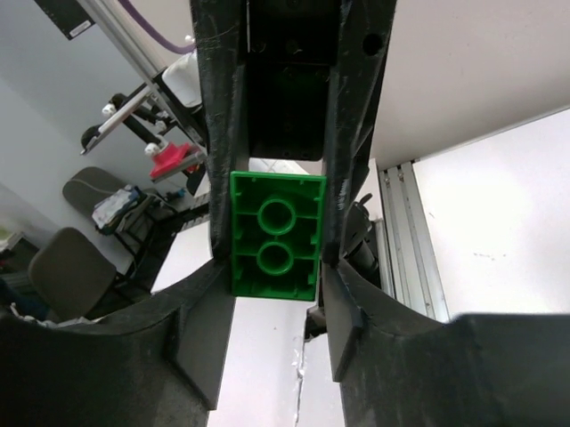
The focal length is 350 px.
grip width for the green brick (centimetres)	3.0
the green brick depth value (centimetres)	12.4
